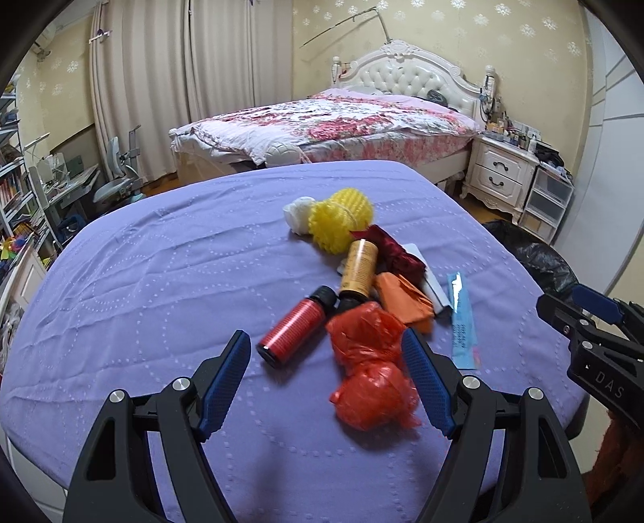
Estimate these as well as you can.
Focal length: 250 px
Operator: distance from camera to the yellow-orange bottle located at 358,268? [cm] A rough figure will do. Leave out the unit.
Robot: 19
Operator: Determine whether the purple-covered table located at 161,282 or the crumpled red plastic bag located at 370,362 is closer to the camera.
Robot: crumpled red plastic bag
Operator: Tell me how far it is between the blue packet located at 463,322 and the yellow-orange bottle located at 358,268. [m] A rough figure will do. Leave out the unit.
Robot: 0.10
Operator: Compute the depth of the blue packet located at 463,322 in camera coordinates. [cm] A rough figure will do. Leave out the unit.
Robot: 17
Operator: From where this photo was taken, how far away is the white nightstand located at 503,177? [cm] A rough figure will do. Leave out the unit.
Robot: 135
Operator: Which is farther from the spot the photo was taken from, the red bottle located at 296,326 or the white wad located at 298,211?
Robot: white wad
